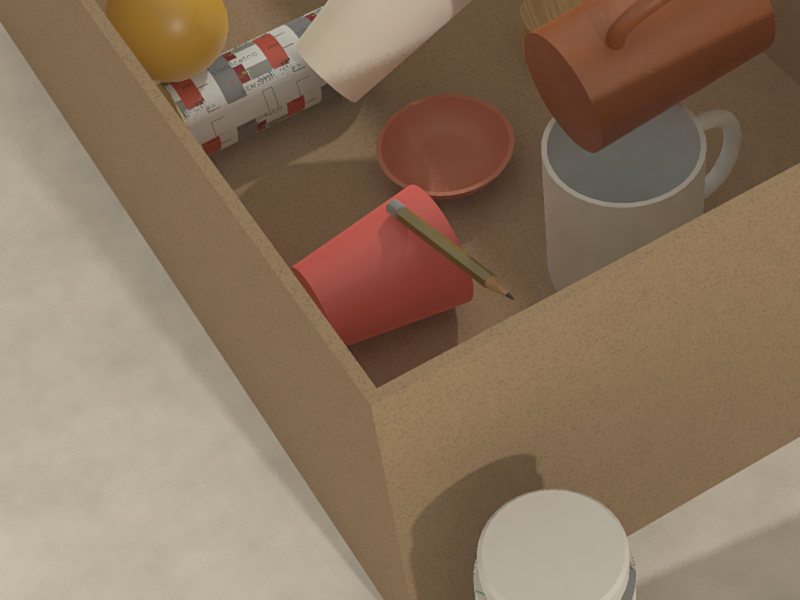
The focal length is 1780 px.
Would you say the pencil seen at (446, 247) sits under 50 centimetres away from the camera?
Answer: no
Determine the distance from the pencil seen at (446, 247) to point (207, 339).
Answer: around 17.2 centimetres
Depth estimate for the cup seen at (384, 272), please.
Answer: around 96.4 centimetres
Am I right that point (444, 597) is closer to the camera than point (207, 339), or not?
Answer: yes
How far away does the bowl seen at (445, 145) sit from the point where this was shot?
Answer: around 109.6 centimetres
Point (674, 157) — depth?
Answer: around 100.3 centimetres
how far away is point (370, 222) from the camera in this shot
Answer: around 98.0 centimetres
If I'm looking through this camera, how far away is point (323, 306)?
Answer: around 96.0 centimetres
